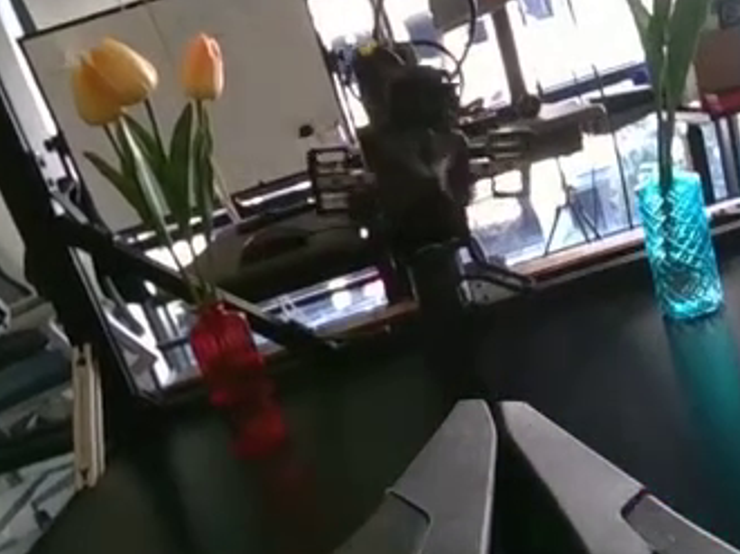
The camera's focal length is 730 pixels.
Measured across, the blue vase comes to 55 mm.
